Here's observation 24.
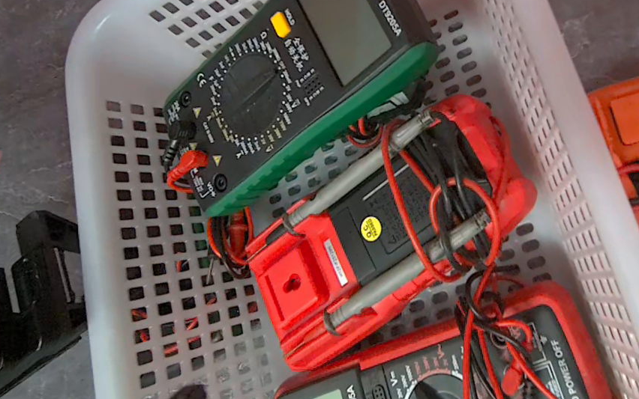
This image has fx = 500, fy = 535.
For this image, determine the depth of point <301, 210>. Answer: 0.300 m.
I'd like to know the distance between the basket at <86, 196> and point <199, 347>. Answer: 0.100 m.
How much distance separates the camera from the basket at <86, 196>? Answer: 0.317 m.
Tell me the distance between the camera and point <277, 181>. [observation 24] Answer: 0.316 m.
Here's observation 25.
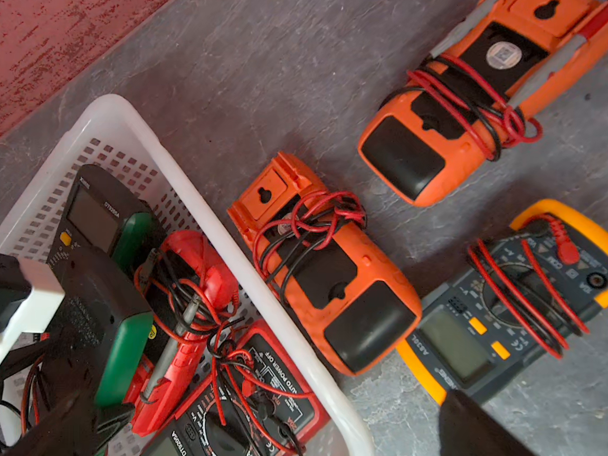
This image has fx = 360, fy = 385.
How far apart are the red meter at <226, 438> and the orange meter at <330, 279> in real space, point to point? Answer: 0.145 m.
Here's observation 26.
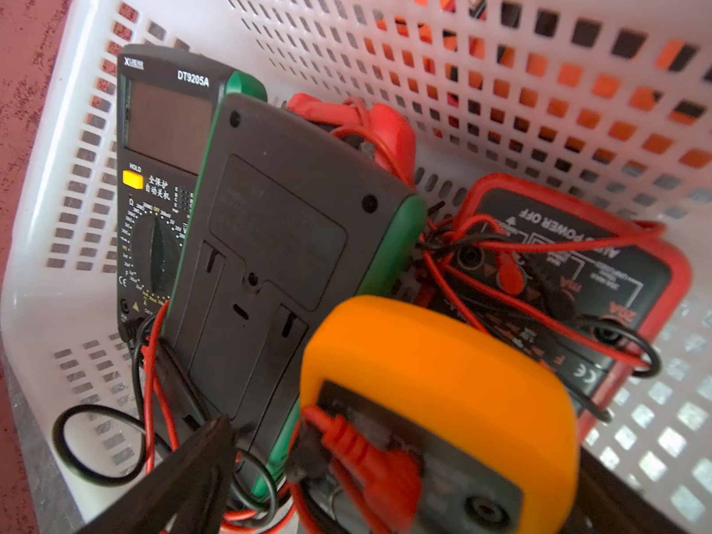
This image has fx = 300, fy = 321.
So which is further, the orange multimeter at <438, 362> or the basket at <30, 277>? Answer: The basket.
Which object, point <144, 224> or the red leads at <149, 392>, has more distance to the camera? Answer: Point <144, 224>.
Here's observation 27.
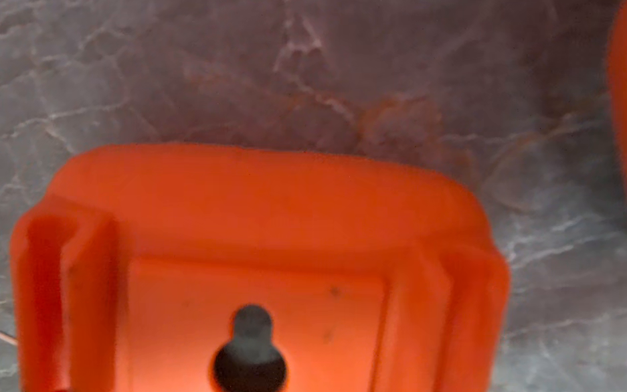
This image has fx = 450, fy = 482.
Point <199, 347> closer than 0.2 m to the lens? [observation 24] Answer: Nope.
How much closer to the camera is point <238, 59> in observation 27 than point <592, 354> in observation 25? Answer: 0.172 m.
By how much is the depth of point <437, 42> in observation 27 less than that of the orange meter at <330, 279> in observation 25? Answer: 0.174 m.
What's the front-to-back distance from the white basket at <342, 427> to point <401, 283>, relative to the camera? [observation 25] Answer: 0.053 m.
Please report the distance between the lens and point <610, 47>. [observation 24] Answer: 0.272 m.
